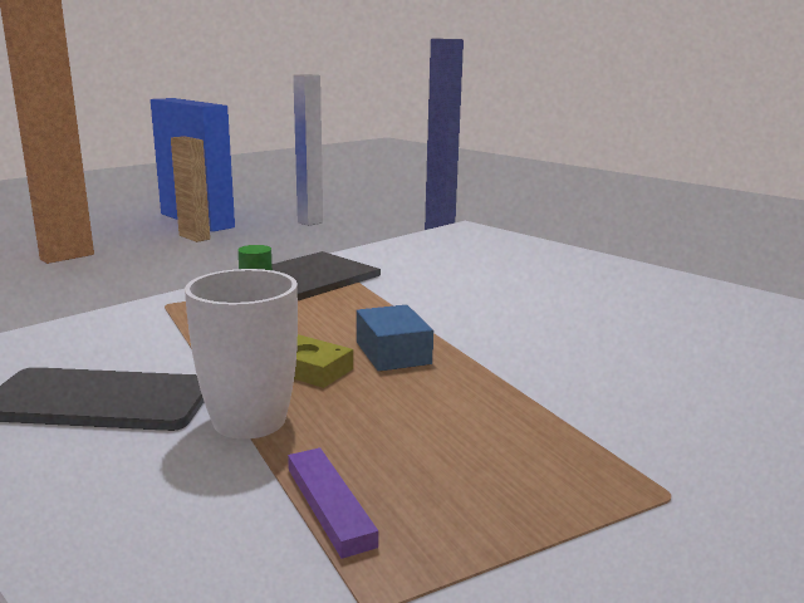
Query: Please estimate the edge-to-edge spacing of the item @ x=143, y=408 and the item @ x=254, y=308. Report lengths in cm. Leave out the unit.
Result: 1.5
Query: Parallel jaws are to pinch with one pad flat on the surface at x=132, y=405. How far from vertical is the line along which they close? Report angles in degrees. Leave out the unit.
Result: 0
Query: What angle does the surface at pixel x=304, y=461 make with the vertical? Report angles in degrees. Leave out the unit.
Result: 90
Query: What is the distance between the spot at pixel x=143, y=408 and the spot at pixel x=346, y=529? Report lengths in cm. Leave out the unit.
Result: 21.1
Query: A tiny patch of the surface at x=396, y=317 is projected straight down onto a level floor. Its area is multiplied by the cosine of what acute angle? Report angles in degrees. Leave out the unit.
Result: 0
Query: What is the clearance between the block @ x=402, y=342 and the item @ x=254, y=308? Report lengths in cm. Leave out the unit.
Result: 9.1
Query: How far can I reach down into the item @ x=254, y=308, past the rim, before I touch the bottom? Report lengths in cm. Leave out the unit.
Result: 10.1
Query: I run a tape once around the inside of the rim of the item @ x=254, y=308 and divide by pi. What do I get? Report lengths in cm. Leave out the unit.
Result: 6.8
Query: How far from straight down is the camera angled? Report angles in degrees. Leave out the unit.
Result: 70
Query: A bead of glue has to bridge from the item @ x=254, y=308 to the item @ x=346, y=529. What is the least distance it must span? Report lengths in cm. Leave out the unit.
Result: 4.4
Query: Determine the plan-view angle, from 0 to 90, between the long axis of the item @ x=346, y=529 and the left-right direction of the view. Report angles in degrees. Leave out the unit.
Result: 64
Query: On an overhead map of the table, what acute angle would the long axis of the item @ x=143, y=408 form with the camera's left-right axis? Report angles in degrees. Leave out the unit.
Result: 4
